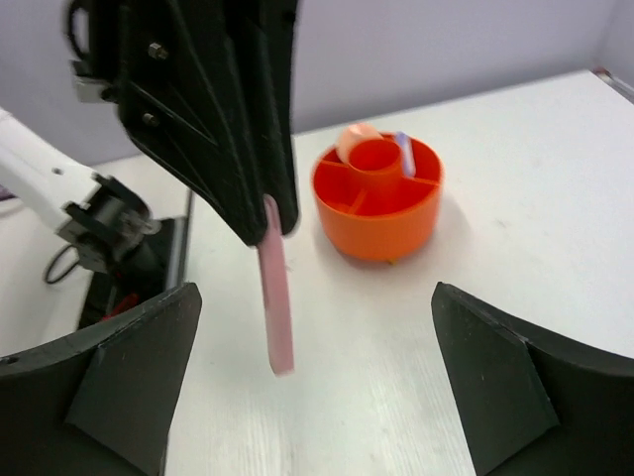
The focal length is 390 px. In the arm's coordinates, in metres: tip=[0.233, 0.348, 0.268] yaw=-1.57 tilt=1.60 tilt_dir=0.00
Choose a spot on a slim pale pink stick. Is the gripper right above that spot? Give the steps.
Slim pale pink stick: pixel (271, 247)
Spot straight below the gripper: (358, 462)
Gap right in the picture ≈ -0.015 m
Gap up in the picture ≈ 0.012 m
Picture right, in the arm's axes = (cos(yaw), sin(yaw)) = (cos(-1.57), sin(-1.57)) = (0.001, -1.000)
Picture up, in the arm's axes = (-sin(yaw), cos(yaw)) = (1.000, 0.001)
Move = gap right × picture right + gap up × picture up = -0.015 × (0.001, -1.000) + 0.012 × (1.000, 0.001) = (0.012, 0.015) m
Target = tip + move = (0.233, 0.348) + (0.012, 0.015) = (0.245, 0.363) m
Length of the move = √(0.012² + 0.015²) = 0.019 m
Lined up (within 0.02 m)? 0.019 < 0.02, so yes
